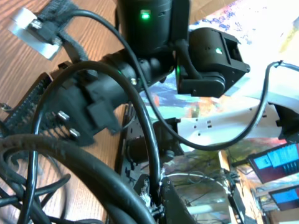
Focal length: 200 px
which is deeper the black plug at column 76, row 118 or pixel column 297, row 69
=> Pixel column 297, row 69 lies farther out.
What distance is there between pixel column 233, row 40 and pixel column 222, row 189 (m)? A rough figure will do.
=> Somewhere around 1.26 m.
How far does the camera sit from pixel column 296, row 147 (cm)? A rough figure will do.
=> Depth: 128 cm.
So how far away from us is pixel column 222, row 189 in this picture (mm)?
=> 1304 mm from the camera.
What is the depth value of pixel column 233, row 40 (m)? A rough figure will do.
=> 0.26 m from the camera.
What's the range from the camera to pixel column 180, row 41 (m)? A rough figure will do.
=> Its depth is about 0.22 m.
